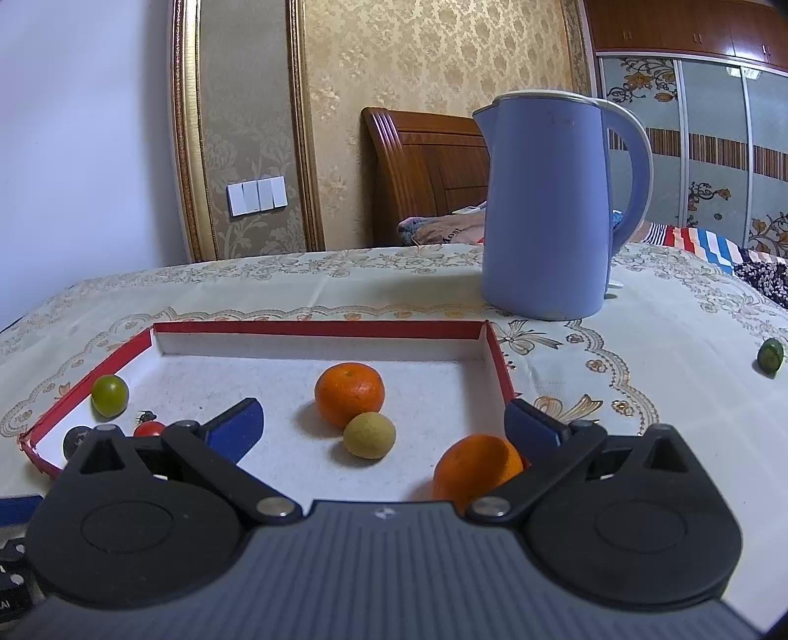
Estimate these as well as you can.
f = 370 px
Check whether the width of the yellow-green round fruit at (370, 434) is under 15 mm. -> No
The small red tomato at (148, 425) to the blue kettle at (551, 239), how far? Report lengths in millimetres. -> 367 mm
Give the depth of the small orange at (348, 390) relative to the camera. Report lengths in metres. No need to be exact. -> 0.21 m
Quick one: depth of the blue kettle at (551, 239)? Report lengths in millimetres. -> 327 mm
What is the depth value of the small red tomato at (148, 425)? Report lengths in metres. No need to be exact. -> 0.18 m
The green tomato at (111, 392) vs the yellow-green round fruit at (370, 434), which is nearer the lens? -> The yellow-green round fruit
